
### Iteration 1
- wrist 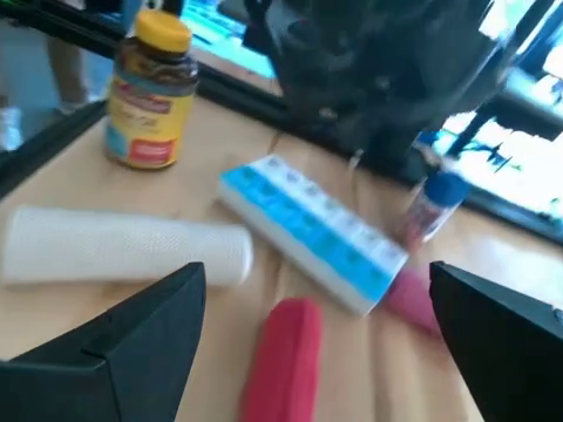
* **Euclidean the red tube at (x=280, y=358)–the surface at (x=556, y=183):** 157 inches
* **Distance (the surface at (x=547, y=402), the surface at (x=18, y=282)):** 11 inches

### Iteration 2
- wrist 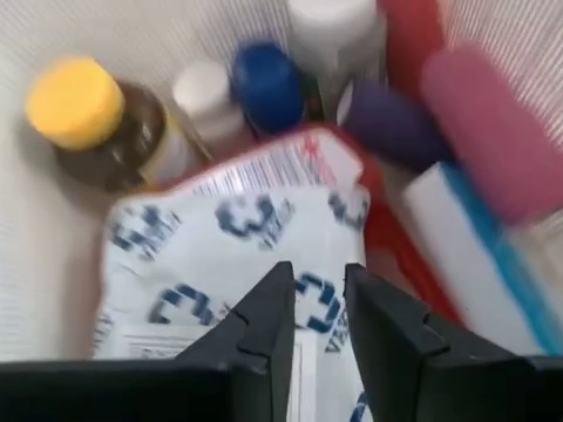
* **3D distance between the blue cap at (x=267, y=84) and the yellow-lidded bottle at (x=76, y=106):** 4 inches
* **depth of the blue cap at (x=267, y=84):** 9 inches
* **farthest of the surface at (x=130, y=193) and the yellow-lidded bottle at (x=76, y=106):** the surface at (x=130, y=193)
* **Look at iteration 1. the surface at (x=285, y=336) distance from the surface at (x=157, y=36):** 10 inches
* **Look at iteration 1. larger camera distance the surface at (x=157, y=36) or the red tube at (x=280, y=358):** the surface at (x=157, y=36)
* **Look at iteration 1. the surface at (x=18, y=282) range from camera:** 10 inches
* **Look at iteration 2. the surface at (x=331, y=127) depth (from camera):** 9 inches
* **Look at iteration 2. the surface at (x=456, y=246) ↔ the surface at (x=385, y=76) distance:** 5 inches
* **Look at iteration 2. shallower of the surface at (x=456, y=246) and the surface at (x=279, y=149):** the surface at (x=456, y=246)
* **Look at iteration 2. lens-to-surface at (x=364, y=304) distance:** 3 inches
